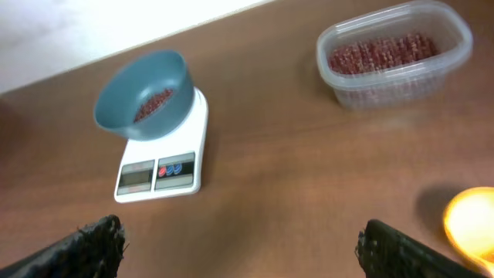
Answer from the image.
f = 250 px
The side offset from the fingertips to the bowl at pixel <157, 72> works out to 16.4 cm left.
Relative to the jaws, the side-to-side position of the yellow scoop at pixel <468, 213> is 22.1 cm right.
The image puts the bowl at pixel <157, 72> at a depth of 45.7 cm.
